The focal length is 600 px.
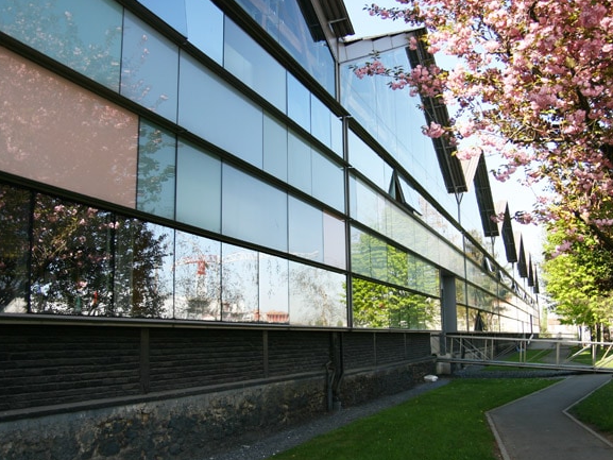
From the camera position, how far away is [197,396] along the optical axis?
30.3 feet

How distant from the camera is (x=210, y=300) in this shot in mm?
9824

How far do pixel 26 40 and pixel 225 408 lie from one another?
243 inches

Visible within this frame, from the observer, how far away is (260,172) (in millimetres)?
11736

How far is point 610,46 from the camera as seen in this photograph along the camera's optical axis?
730 centimetres

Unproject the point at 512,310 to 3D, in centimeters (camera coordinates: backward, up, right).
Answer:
(-4743, -646, 1649)

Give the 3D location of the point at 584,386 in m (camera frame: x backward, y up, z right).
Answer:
(-19.04, -5.05, 9.00)

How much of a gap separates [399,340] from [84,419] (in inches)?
568

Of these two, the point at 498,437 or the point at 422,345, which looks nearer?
the point at 498,437

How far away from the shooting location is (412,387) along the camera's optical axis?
2080cm

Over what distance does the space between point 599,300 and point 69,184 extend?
37.4m

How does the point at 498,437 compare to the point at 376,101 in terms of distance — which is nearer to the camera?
the point at 498,437

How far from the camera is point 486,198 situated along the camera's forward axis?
3893 centimetres

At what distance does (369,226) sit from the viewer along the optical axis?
1753 centimetres

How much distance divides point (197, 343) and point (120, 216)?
8.51 ft

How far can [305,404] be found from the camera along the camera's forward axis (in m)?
12.9

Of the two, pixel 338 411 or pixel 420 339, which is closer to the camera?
pixel 338 411

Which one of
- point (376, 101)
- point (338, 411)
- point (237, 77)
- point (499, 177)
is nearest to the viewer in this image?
point (499, 177)

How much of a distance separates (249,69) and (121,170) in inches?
183

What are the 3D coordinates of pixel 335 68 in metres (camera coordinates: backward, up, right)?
(-16.81, 4.49, 0.80)

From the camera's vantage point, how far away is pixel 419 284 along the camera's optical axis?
2225 centimetres

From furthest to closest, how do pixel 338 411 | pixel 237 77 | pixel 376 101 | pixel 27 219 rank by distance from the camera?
pixel 376 101 > pixel 338 411 > pixel 237 77 > pixel 27 219

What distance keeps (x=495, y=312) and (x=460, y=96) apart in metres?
31.9
